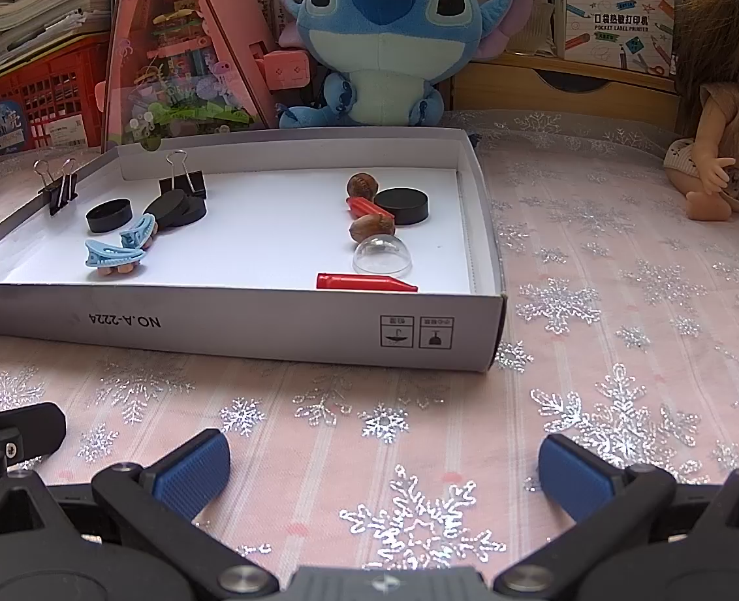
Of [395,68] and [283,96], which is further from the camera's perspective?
[283,96]

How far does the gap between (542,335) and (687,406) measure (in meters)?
0.071

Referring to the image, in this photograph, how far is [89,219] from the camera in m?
0.296

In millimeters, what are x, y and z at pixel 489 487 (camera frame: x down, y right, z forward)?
(59, 38, 143)

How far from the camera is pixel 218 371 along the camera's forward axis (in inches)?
7.35

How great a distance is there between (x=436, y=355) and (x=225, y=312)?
8.0 centimetres

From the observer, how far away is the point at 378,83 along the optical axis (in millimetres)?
352

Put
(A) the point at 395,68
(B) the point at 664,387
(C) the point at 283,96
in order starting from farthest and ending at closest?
(C) the point at 283,96
(A) the point at 395,68
(B) the point at 664,387

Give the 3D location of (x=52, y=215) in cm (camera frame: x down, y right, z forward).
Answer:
(-6.5, -23.6, 30.4)

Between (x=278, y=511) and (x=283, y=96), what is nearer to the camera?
(x=278, y=511)

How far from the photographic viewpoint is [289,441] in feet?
0.524

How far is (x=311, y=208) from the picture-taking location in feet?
1.016

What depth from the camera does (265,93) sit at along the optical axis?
15.18 inches

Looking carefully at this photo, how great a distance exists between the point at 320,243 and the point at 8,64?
0.501 m

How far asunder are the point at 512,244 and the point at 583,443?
0.140 metres

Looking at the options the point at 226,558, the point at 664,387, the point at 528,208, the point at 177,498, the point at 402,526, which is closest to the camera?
the point at 226,558

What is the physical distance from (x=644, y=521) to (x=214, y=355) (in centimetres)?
16.7

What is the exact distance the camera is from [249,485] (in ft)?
0.477

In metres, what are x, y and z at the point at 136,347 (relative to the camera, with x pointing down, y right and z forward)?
(0.019, -0.101, 0.194)

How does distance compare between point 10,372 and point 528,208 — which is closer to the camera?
point 10,372

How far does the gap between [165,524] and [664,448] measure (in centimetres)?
16.2

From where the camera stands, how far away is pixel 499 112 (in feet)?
1.402

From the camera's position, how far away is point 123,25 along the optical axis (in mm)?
335
